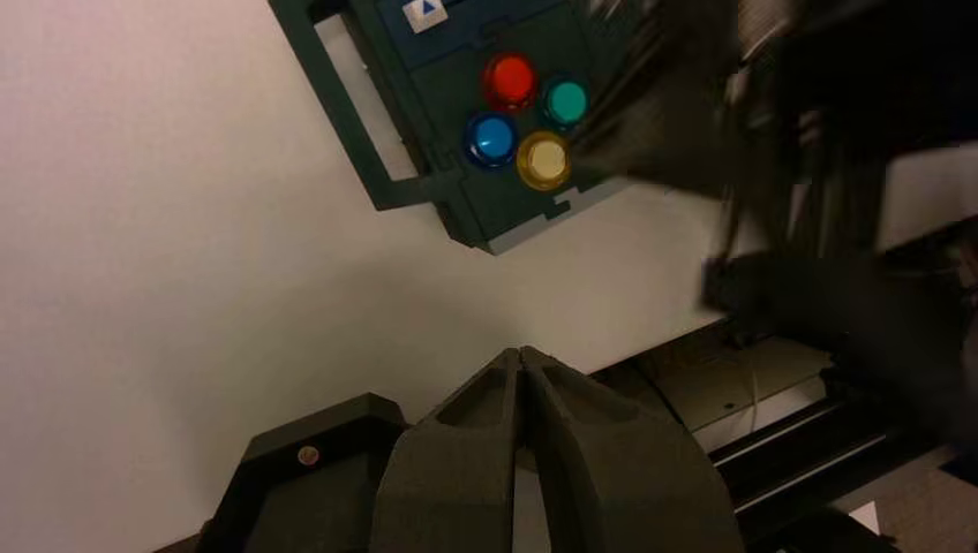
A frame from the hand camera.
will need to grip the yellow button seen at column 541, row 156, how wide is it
Just about 0.029m.

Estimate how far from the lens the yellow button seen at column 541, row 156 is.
The yellow button seen at column 541, row 156 sits about 0.280m away.

